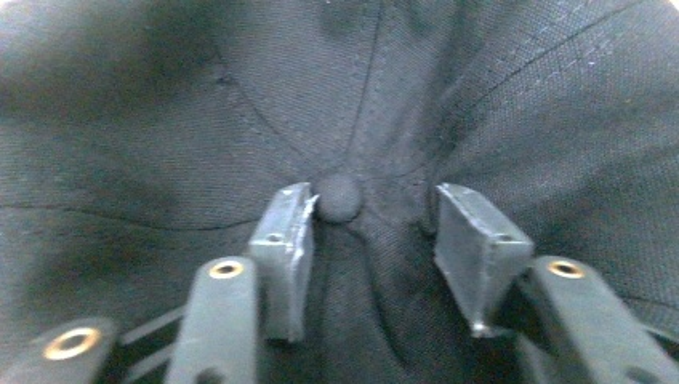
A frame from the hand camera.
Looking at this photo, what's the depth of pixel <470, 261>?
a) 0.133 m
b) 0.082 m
b
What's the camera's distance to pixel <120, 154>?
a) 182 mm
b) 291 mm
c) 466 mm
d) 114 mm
d
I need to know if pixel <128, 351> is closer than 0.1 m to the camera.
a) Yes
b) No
a
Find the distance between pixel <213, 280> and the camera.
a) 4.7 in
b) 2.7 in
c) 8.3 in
b
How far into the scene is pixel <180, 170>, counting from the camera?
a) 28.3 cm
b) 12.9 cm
b
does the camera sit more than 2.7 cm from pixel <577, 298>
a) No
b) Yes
b
